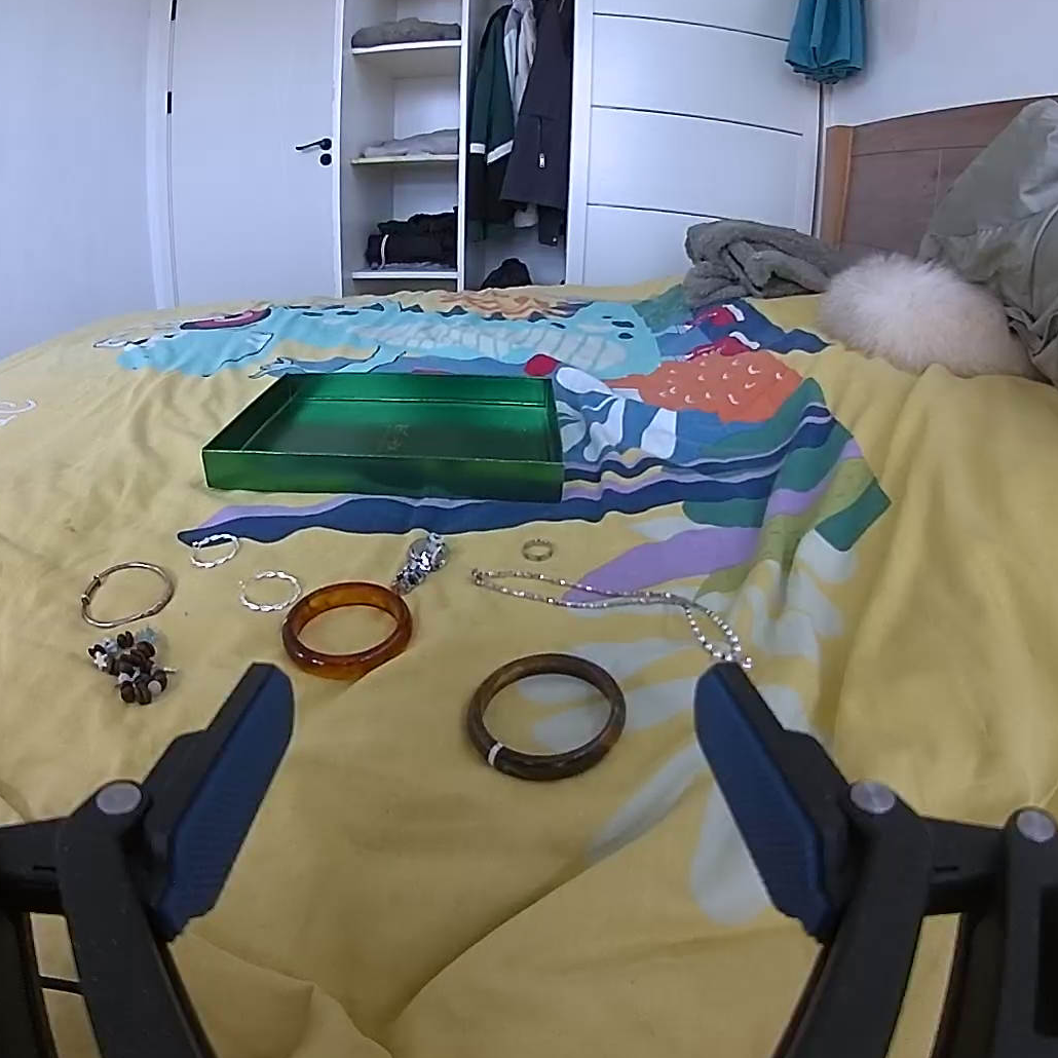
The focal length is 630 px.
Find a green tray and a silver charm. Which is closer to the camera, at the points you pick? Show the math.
Green tray: at (464, 438), depth ≈ 60.1 cm
Silver charm: at (430, 549), depth ≈ 43.2 cm
Comparison: 43.2 < 60.1
Answer: silver charm
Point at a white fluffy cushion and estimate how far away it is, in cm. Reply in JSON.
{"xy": [910, 312], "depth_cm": 50.7}
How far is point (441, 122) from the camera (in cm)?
206.8
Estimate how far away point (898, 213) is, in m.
1.002
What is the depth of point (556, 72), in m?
1.539
